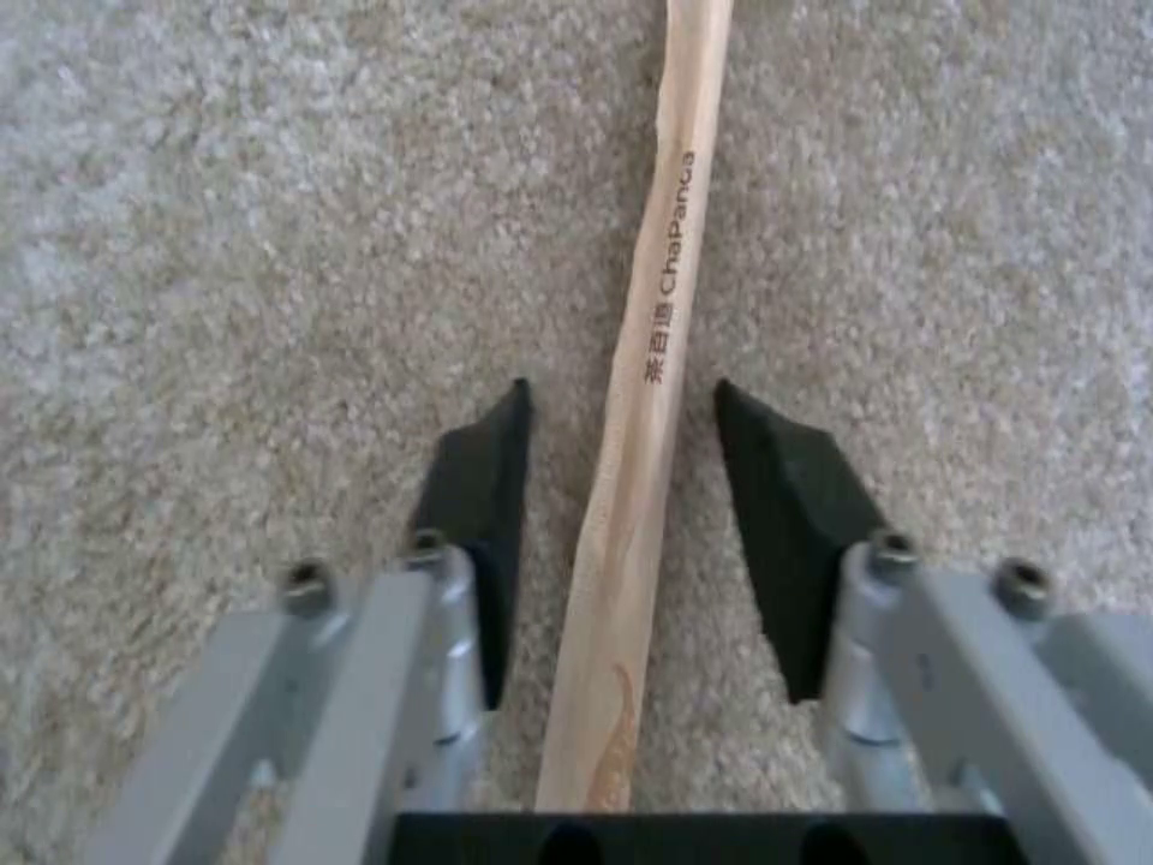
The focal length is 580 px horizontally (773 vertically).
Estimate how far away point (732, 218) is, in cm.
14.0
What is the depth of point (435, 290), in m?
0.134
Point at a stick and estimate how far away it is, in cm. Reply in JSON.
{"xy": [590, 740], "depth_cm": 11.0}
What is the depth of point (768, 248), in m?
0.140
